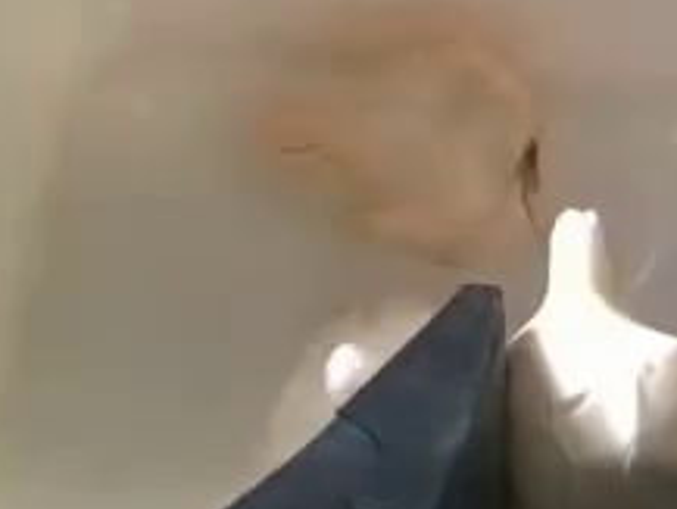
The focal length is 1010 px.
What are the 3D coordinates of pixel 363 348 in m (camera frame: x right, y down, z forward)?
(0.006, 0.019, 0.211)

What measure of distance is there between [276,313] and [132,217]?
3.9 cm

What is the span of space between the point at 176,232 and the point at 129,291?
0.62 inches

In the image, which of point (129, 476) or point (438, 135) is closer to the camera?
point (438, 135)

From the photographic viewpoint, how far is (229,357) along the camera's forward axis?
0.734ft

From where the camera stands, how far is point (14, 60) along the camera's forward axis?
0.207 metres

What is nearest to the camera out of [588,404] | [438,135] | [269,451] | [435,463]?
[435,463]

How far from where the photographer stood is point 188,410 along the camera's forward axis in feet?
0.736

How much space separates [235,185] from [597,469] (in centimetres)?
14.8

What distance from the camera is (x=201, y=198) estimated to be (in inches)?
9.07

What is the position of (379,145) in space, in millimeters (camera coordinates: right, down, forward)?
(8, -20, 192)

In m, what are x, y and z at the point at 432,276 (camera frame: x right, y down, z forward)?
(0.020, 0.005, 0.217)

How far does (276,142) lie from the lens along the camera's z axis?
22.1cm

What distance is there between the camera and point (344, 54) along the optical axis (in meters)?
0.201

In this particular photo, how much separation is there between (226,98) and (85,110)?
1.22 inches

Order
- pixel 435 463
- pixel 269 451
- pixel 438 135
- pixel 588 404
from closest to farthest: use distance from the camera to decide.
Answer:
pixel 435 463, pixel 588 404, pixel 438 135, pixel 269 451

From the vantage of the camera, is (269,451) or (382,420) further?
(269,451)

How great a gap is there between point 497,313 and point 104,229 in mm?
152

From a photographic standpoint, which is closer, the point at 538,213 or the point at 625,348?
the point at 625,348

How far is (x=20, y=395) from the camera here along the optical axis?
234mm

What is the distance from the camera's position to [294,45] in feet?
0.672

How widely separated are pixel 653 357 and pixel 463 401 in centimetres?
3.0

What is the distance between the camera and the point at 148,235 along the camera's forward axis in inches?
9.13
